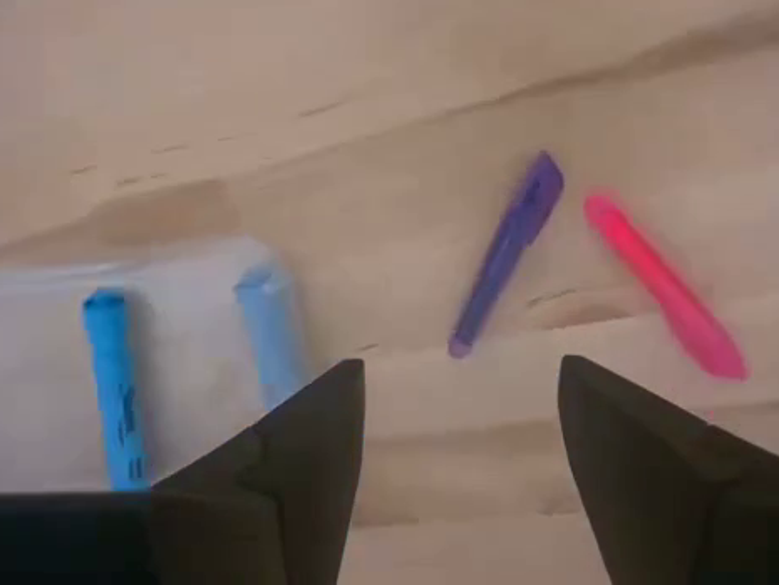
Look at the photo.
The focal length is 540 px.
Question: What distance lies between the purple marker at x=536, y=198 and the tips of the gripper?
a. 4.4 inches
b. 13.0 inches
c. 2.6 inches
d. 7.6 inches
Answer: a

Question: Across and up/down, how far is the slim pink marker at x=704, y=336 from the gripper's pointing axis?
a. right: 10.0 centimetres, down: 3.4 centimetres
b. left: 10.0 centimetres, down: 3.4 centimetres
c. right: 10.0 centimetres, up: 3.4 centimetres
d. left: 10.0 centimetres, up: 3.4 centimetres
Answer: a

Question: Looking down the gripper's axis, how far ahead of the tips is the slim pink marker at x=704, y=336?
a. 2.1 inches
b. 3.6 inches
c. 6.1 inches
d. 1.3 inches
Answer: b

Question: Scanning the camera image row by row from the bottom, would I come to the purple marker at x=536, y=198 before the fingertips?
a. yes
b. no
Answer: b

